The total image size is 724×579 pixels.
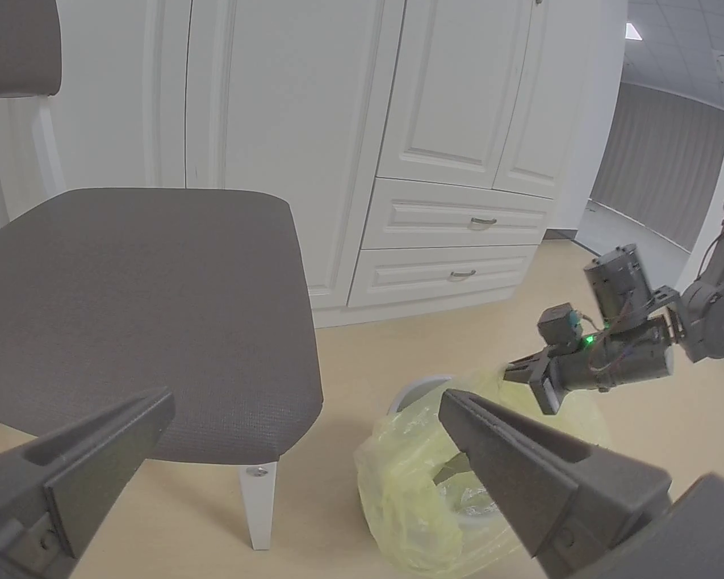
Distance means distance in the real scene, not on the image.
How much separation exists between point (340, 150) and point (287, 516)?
2.272ft

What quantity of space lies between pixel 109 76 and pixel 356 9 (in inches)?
18.33

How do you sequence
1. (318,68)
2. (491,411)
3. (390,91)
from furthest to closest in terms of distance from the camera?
(390,91) → (318,68) → (491,411)

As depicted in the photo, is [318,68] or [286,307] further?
[318,68]

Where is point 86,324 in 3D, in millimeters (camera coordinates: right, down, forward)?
(-167, 28, 133)

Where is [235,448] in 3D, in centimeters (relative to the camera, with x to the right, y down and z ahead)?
(-5.8, 7.9, 12.6)

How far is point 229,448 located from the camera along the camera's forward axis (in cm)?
12.5

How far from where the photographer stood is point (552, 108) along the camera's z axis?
29.40 inches

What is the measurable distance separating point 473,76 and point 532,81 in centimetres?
24.4

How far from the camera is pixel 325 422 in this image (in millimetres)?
611

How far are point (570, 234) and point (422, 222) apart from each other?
2293mm

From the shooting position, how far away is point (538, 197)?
936 mm

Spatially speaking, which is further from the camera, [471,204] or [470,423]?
[471,204]

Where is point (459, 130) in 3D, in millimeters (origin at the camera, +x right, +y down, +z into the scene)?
(250, -377, 652)

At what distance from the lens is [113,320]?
5.67 inches

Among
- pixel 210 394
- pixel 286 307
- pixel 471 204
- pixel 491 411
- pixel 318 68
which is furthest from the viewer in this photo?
pixel 471 204

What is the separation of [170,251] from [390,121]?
1.741 ft

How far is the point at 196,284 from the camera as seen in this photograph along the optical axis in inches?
7.64

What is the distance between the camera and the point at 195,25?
0.310 meters

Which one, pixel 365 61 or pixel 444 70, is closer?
pixel 365 61

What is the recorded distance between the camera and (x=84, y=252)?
18.2 cm

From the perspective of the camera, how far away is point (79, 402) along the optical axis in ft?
0.323

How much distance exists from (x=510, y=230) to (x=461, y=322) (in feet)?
1.149
